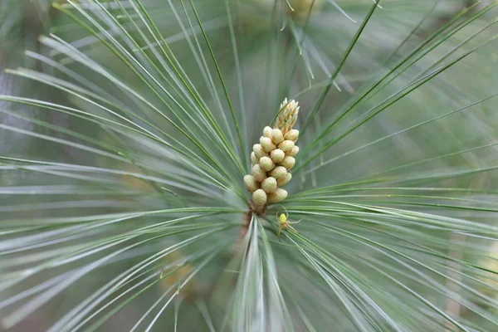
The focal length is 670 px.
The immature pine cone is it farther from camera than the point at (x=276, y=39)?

Nope

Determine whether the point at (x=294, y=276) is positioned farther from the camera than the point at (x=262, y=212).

Yep

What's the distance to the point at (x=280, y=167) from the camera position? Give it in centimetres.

30 cm

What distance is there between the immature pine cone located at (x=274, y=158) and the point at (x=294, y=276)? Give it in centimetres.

11 cm

